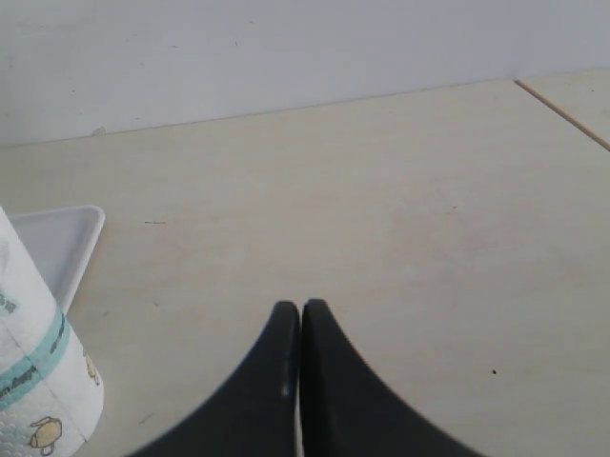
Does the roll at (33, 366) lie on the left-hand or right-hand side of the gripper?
left
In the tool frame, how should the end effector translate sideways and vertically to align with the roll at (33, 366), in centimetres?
left by 14.1 cm, down by 9.3 cm
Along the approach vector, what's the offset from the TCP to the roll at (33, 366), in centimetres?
approx. 10.6 cm
